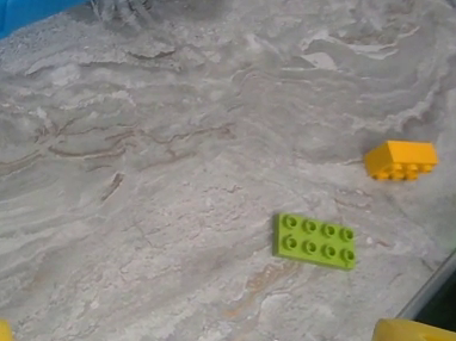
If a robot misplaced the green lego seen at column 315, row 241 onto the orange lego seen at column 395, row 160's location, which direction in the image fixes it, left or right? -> Left
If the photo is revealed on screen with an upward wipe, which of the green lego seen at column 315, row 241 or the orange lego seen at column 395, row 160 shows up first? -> The green lego
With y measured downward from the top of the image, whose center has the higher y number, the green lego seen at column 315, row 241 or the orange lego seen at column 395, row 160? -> The green lego
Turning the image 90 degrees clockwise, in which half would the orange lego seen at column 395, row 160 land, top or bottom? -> Bottom
